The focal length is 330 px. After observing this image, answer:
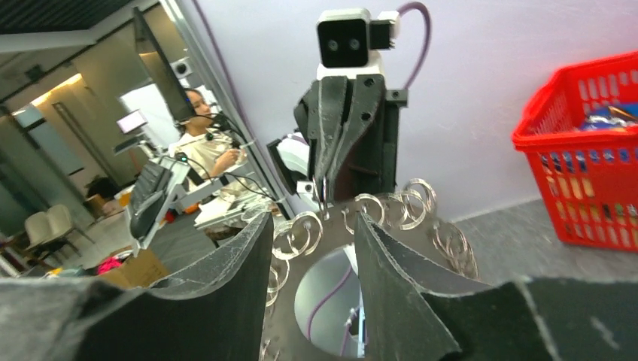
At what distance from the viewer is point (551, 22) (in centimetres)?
63.2

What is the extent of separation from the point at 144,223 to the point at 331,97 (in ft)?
1.703

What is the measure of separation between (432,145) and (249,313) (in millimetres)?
755

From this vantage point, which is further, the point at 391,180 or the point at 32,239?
the point at 32,239

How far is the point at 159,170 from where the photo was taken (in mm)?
735

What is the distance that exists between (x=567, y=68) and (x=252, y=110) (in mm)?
683

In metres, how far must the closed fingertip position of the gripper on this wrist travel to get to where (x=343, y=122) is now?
0.110

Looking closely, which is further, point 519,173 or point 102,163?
point 102,163

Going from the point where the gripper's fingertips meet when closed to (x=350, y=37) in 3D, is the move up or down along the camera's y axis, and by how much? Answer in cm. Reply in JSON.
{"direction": "up", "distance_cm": 13.2}

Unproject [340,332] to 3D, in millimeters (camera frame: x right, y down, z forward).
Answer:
(44, 292, 621)

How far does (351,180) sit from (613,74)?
688 millimetres

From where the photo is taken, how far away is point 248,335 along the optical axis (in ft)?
0.306

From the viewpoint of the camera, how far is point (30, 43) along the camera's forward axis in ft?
12.829

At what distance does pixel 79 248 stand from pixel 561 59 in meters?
5.824

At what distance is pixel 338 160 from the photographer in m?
0.198

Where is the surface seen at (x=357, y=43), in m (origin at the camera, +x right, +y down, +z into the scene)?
(0.032, -0.110, 0.260)

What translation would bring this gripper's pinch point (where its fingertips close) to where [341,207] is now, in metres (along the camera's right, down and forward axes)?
(0.016, -0.002, 0.040)

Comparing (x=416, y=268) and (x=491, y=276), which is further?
(x=491, y=276)

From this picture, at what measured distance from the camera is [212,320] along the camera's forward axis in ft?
0.205

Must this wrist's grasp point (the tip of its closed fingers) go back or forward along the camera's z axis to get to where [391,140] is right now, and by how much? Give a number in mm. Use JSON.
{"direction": "forward", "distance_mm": 107}

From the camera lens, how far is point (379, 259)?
0.091 m

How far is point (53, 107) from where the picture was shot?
4.690 meters

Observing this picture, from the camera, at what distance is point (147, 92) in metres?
3.951

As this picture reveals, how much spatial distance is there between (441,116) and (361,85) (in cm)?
56.6

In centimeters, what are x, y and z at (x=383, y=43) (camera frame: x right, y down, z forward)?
(5.4, -11.4, 26.7)

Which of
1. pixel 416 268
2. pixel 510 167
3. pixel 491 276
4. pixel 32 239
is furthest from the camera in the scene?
pixel 32 239

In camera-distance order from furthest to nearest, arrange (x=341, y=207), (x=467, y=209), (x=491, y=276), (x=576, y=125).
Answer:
(x=467, y=209) > (x=576, y=125) > (x=491, y=276) > (x=341, y=207)
